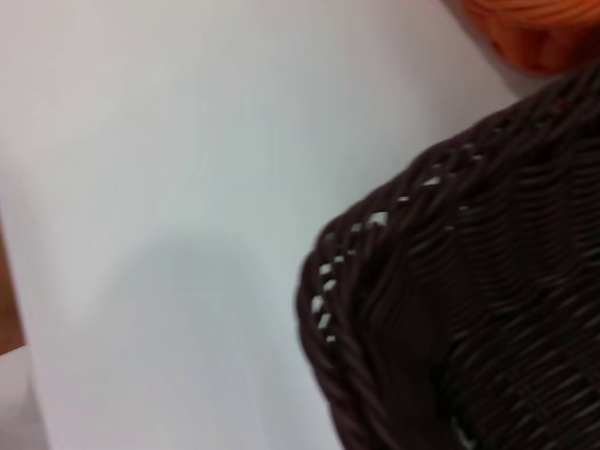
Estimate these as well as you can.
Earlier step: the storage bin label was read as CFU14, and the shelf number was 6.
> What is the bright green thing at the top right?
The thing at the top right is orange, not green.
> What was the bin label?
CFU14
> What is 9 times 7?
Nine times seven is 63.
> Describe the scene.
A dark woven basket fills the right side of the view, resting on a plain white surface. Part of something orange shows at the top right corner. The image is slightly blurry, and there is a soft shadow at the lower left.
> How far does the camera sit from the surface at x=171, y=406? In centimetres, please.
27.2
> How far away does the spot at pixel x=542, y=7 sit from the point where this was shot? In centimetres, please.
20.7
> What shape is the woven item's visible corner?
The corner is rounded.
